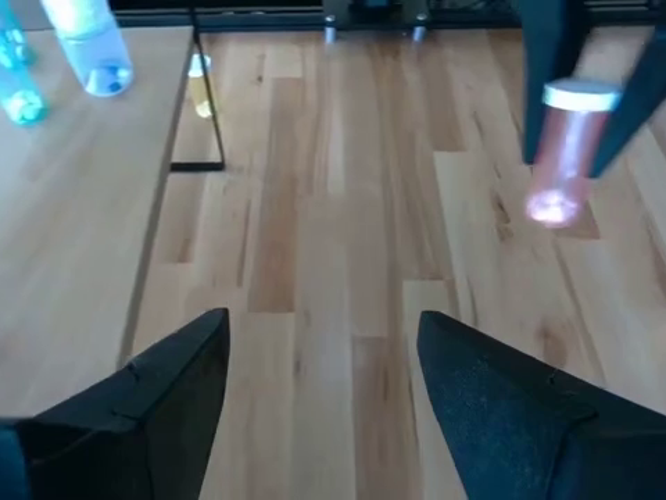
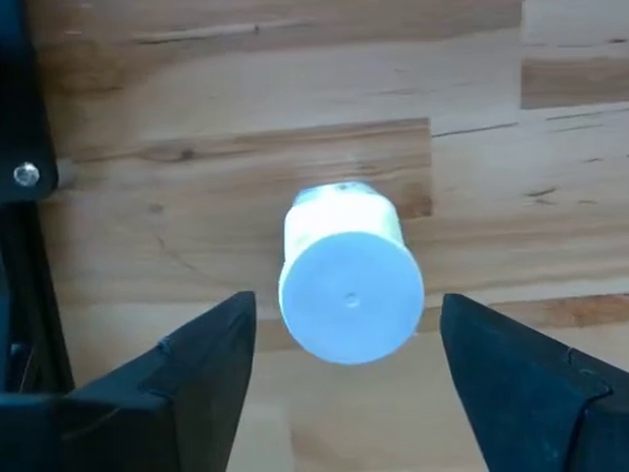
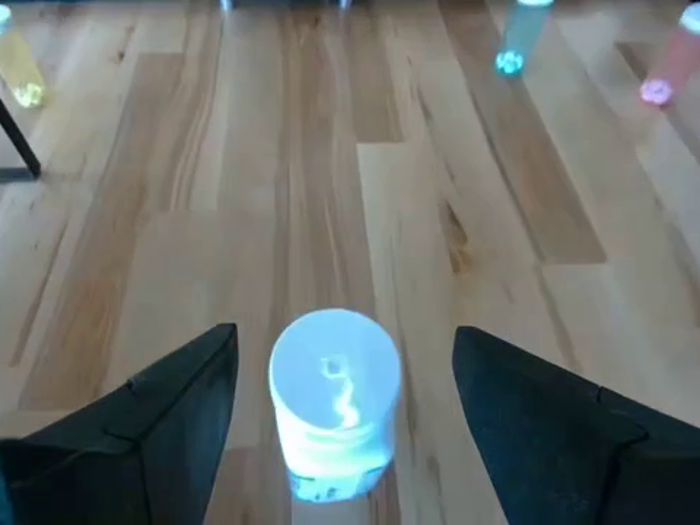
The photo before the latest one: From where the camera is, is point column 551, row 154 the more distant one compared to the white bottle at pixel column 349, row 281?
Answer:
yes
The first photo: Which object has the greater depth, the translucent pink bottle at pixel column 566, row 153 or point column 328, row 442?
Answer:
point column 328, row 442
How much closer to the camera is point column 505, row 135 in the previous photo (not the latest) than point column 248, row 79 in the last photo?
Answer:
16.5 cm
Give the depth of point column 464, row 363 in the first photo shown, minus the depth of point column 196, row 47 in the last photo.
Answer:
-29.2 cm
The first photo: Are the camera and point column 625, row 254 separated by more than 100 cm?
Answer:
no
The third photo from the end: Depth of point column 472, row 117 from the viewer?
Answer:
48.7 cm
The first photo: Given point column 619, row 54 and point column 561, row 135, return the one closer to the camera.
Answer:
point column 561, row 135
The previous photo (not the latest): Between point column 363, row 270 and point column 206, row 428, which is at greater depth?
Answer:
point column 363, row 270
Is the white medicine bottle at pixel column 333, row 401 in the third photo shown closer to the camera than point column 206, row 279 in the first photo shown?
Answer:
yes
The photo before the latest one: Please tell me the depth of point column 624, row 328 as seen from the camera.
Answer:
20.9 cm
